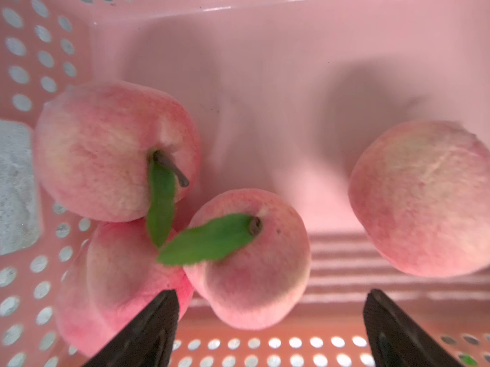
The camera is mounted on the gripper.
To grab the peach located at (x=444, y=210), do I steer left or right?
Easy: right.
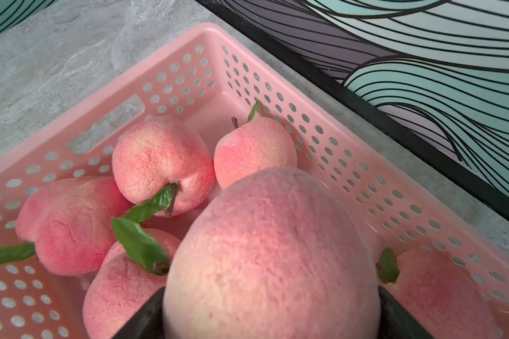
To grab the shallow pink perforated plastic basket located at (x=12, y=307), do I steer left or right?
Easy: left.
